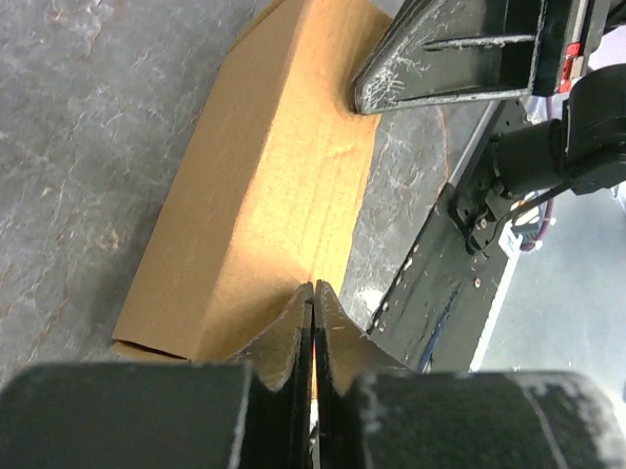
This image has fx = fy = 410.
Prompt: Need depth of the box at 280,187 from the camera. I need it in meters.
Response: Roughly 0.153 m from the viewpoint.

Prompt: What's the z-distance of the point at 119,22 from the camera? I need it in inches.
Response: That's 8.5 in.

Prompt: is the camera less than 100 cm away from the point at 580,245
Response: yes

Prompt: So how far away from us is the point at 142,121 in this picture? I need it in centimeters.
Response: 21.6 cm or so.

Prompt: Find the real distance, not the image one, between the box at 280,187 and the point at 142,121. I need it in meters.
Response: They're about 0.108 m apart.

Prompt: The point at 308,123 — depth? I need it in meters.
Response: About 0.163 m from the camera.

